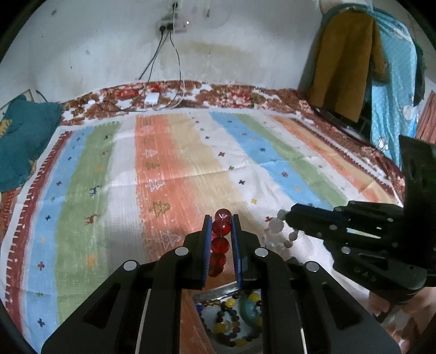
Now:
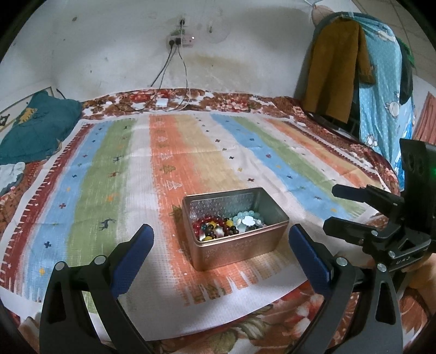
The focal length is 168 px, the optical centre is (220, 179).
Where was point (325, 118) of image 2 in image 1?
[332, 114]
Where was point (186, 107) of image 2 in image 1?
[180, 104]
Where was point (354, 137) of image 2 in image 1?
[364, 137]
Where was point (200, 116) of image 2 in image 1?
[198, 116]
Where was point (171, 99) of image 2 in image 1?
[163, 93]
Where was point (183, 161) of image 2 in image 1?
[180, 192]
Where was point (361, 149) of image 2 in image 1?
[373, 153]
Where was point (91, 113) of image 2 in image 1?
[71, 116]
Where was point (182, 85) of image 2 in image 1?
[175, 77]
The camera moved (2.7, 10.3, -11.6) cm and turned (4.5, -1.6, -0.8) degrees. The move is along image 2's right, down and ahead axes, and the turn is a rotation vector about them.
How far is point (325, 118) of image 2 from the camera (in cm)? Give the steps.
Same point in image 1: (332, 114)
Lens distortion: too large to triangulate
Estimated depth ~ 116.2 cm
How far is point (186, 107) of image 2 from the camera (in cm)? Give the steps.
Same point in image 1: (180, 104)
Lens distortion: too large to triangulate
Estimated depth ~ 89.0 cm
